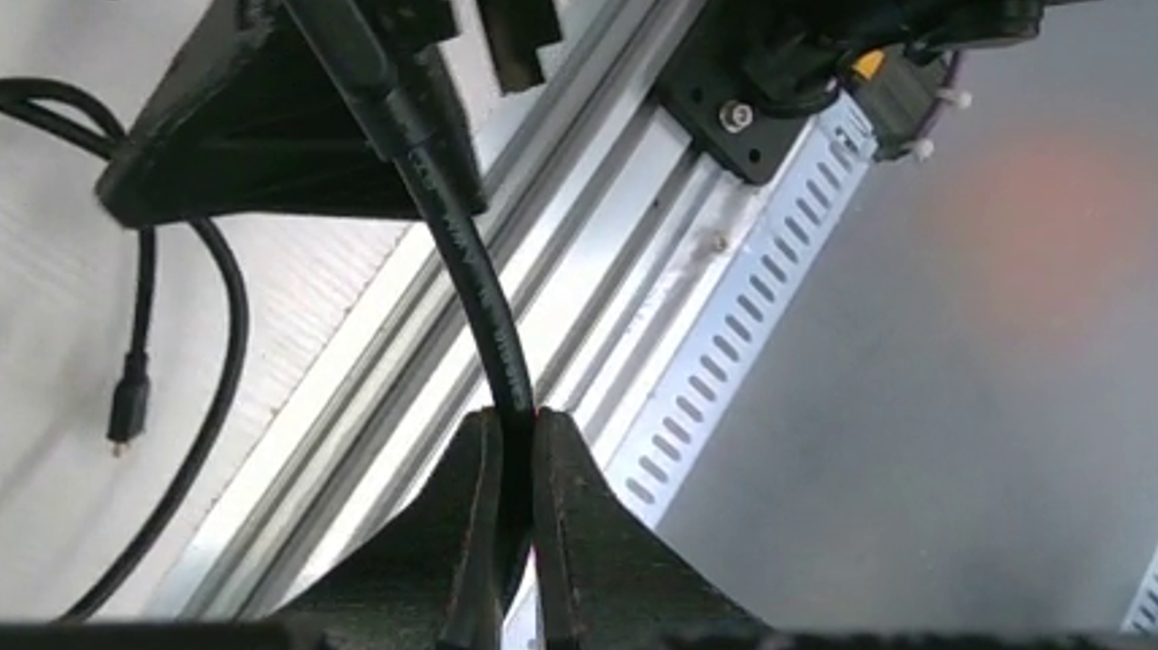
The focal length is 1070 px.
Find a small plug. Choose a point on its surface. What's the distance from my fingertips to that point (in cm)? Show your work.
Where the fingertips would meet: at (519, 431), depth ≈ 14.9 cm
Small plug: at (131, 399), depth ≈ 34.7 cm
Ahead = object depth − fingertip depth = 34.7 − 14.9 = 19.8 cm
Right of the fingertips ≈ -12.9 cm
Down from the fingertips ≈ 1.2 cm
Total distance = √(ahead² + right² + down²) = √(19.8² + (-12.9)² + 1.2²) = 23.7 cm
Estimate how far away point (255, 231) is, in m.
0.37
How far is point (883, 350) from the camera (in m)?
0.52
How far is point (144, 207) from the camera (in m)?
0.21
